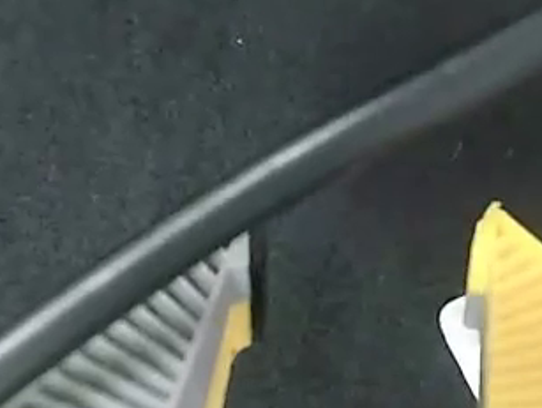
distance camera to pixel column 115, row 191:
15cm
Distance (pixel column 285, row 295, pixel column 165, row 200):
3cm
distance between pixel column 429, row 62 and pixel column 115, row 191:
6cm
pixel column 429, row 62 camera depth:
14cm
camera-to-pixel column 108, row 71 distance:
15cm
